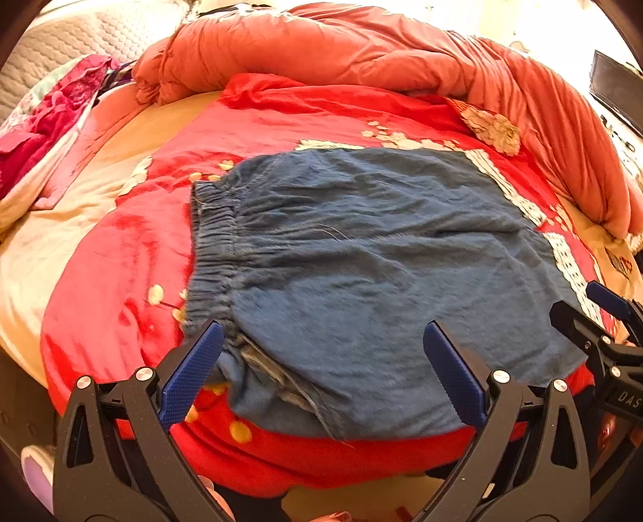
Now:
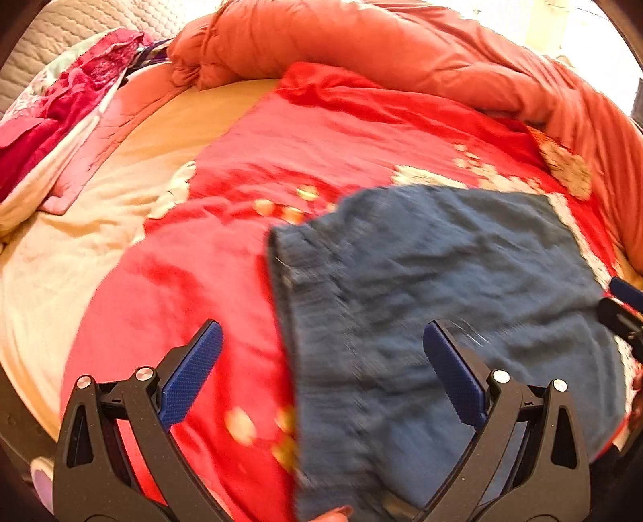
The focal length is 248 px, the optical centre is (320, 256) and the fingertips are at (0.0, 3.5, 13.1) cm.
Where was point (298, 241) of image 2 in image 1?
[209, 188]
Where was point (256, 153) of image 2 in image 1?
[194, 144]
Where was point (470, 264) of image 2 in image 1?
[348, 194]
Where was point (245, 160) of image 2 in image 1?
[186, 150]
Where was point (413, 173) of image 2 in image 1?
[315, 144]
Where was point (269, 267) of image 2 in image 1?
[191, 208]
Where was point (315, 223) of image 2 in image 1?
[223, 177]
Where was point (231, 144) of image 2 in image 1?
[177, 141]
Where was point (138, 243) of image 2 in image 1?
[110, 212]
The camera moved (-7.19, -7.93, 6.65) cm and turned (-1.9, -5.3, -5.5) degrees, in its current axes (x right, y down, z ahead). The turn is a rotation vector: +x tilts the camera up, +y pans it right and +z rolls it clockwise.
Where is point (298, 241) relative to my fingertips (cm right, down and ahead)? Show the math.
In image 1: (209, 188)
Lens distortion: too large to triangulate
Estimated depth ~ 17.7 cm
Right of the camera = (x - centre x) * depth / focal length = (298 - 320) * 17.7 / 248 = -1.6 cm
Down from the camera = (y - centre y) * depth / focal length = (241 - 256) * 17.7 / 248 = -1.1 cm
From the fingertips = (right, down, depth) - fingertips = (-1.6, -1.1, 17.7) - (0.0, 3.5, 13.1) = (-1.6, -4.6, 4.6) cm
Between the fingers? no
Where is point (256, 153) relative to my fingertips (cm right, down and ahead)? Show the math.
In image 1: (194, 144)
Lens distortion: too large to triangulate
Estimated depth ~ 25.5 cm
Right of the camera ~ -7.2 cm
Down from the camera ~ -11.6 cm
From the fingertips = (right, down, depth) - fingertips = (-7.2, -11.6, 25.5) - (0.0, 3.5, 13.1) = (-7.2, -15.1, 12.4) cm
Between the fingers? no
